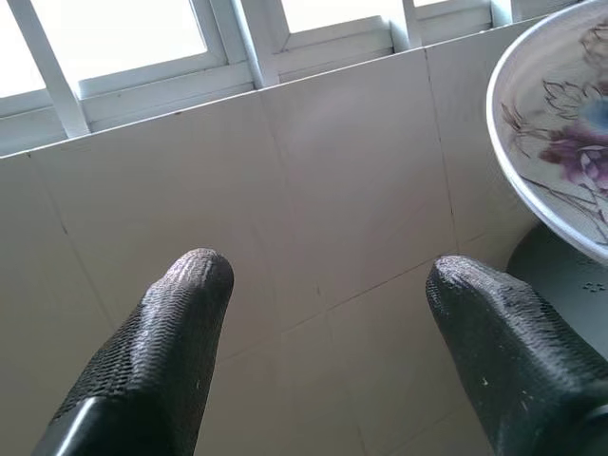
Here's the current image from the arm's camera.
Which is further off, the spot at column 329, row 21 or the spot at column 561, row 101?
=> spot at column 329, row 21
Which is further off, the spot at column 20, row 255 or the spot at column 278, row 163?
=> spot at column 278, row 163
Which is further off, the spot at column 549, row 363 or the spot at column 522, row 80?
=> spot at column 522, row 80
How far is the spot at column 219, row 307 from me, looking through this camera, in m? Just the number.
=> 0.090
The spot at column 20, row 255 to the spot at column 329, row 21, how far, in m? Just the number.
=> 0.414
